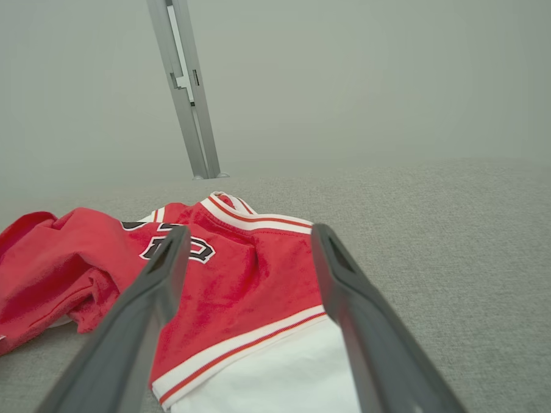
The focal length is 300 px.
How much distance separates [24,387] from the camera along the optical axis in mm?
193

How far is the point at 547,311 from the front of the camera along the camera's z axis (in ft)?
0.74

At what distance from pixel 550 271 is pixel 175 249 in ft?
0.99

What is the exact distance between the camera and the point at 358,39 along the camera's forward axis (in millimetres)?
652

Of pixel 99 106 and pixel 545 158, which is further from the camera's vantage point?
pixel 545 158

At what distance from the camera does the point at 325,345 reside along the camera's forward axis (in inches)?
7.86

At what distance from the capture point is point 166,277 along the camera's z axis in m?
0.08

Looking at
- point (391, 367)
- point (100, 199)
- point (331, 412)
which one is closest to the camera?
point (391, 367)

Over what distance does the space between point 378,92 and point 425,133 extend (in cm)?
15.6

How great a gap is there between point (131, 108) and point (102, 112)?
82mm

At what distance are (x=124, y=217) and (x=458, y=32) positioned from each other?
0.73 metres

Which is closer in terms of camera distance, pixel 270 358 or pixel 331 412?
pixel 331 412

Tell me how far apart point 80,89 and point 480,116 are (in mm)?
950

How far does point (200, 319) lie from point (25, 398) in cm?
13.7

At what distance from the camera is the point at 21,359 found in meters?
0.21

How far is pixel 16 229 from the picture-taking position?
0.916ft

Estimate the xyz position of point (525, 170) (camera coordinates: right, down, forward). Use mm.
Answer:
(323, -46, 420)

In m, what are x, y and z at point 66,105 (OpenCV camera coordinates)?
(-0.534, -0.260, 0.711)

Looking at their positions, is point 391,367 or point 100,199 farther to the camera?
point 100,199

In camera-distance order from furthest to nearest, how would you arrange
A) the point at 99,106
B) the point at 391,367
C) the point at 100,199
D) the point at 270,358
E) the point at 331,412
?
the point at 99,106, the point at 100,199, the point at 270,358, the point at 331,412, the point at 391,367

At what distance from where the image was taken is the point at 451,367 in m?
0.20

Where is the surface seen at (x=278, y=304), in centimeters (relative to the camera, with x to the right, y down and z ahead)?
(0.2, 7.3, 22.4)

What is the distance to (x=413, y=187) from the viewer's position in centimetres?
39.0
